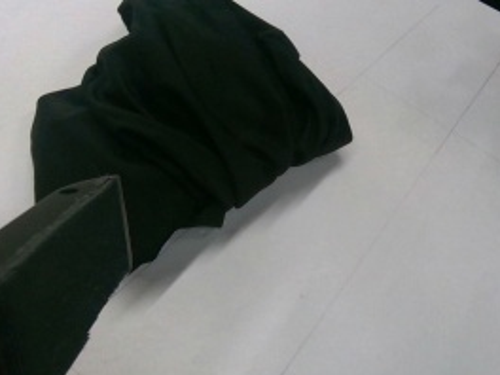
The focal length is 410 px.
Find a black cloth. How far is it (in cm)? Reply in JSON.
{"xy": [197, 108], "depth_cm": 20.6}
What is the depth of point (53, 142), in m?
0.217
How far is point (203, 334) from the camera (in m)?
0.209
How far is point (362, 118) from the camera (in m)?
0.328
